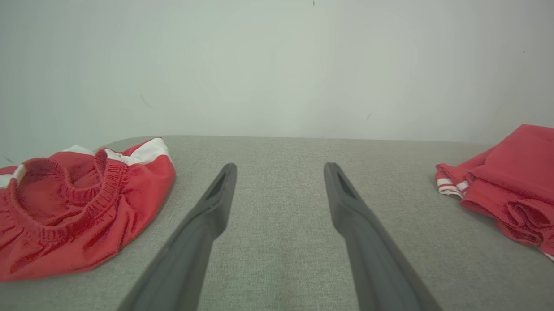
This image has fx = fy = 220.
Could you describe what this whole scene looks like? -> Two dark gripper fingers reach over a plain grey-green surface with a pale wall behind it. Red fabric with white trim lies bunched up on the left, and more red fabric with white stripes sits on the right.
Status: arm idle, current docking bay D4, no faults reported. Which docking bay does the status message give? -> Docking bay D4
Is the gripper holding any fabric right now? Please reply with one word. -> No
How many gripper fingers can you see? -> There are two gripper fingers.
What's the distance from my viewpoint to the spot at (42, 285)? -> 16.2 centimetres.
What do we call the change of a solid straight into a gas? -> Sublimation
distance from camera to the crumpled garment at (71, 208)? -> 19.8 centimetres.
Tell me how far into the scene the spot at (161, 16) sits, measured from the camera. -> 46.3 centimetres.
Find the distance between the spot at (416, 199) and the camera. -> 26.2 centimetres.
